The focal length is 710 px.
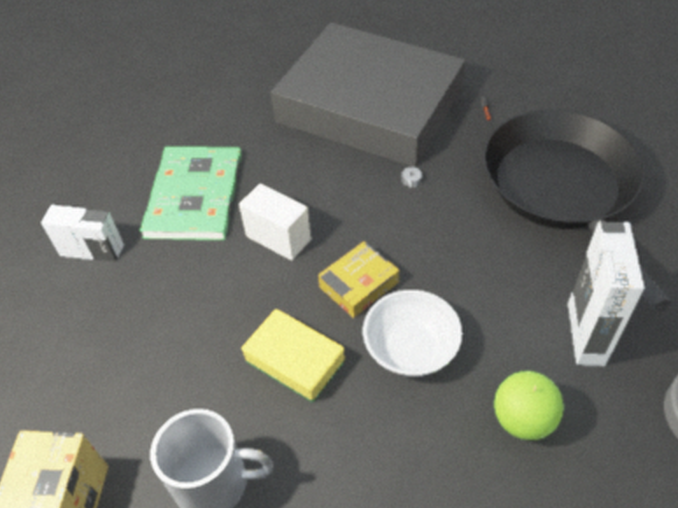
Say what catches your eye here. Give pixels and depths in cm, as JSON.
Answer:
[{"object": "bowl", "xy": [412, 333], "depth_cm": 93.0}, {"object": "mug", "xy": [198, 458], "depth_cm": 84.2}, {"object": "sponge", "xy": [295, 354], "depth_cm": 88.4}]

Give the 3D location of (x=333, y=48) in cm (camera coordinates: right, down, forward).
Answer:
(-0.9, -35.4, 121.6)

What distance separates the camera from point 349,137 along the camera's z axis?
1.142m

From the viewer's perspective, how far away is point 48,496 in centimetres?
73.4

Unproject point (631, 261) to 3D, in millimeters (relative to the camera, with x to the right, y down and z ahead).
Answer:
(327, 9, 776)

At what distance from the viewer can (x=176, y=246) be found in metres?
1.044

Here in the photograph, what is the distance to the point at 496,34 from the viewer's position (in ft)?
4.365

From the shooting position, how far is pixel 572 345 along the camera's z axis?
2.991ft

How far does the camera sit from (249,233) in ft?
3.405

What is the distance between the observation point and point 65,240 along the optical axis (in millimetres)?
1010

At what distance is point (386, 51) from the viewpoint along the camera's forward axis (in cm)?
120.5
